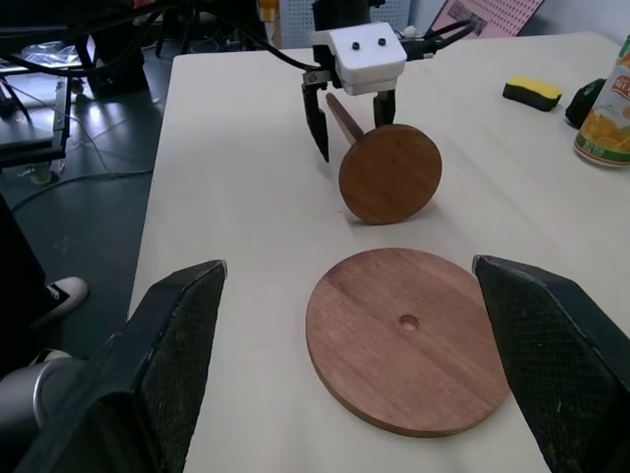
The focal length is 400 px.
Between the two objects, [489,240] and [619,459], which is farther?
[489,240]

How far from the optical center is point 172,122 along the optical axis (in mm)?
473

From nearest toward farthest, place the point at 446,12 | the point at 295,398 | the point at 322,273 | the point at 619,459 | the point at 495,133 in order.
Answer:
the point at 619,459
the point at 295,398
the point at 322,273
the point at 495,133
the point at 446,12

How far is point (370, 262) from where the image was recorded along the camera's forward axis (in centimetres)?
30.5

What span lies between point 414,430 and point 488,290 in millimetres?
155

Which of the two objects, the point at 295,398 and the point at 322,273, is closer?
the point at 295,398

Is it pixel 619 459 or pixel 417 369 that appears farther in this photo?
pixel 417 369

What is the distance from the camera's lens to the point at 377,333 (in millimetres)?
260

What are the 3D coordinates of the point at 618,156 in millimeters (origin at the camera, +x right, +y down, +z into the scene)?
(324, -85, 421)

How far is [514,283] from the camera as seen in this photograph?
8.4cm

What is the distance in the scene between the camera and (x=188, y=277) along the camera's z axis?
0.276ft

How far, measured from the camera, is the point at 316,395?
24.0cm

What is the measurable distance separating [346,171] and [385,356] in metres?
0.147

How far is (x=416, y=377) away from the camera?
239 millimetres

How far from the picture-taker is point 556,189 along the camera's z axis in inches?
15.83

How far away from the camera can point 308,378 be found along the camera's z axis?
248 millimetres

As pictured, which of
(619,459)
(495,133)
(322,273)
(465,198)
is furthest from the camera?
(495,133)

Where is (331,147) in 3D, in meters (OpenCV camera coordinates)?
(0.018, -0.098, 0.439)

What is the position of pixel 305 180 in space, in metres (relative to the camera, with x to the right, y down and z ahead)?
(-0.009, -0.056, 0.396)

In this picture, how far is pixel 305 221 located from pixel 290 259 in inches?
1.86

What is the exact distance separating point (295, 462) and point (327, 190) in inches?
9.49

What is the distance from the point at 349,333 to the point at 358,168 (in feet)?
0.437

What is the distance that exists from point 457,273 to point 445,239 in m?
0.051
